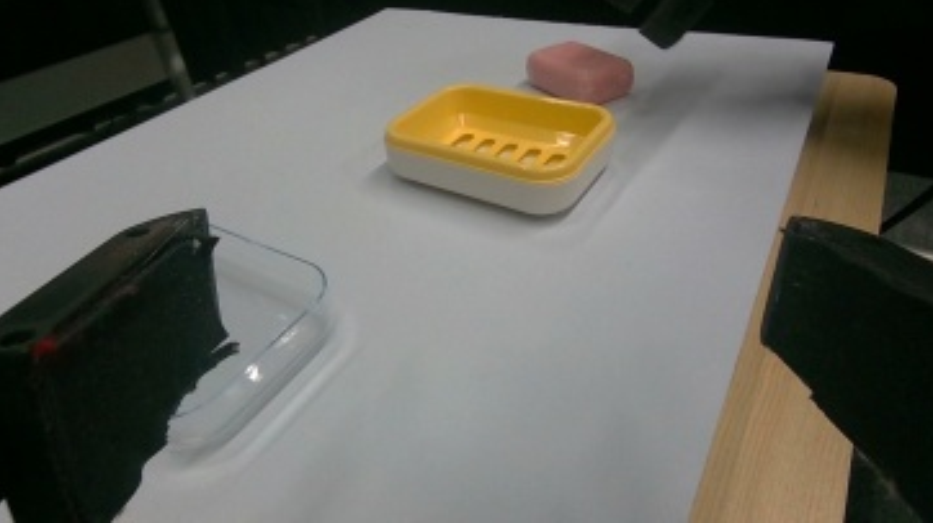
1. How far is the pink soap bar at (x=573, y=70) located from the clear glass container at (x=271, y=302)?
28.8 centimeters
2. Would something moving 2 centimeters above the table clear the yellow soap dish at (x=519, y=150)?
nope
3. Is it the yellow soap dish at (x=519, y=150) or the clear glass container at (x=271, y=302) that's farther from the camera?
the yellow soap dish
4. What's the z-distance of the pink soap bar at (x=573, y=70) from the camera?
43.6 centimeters
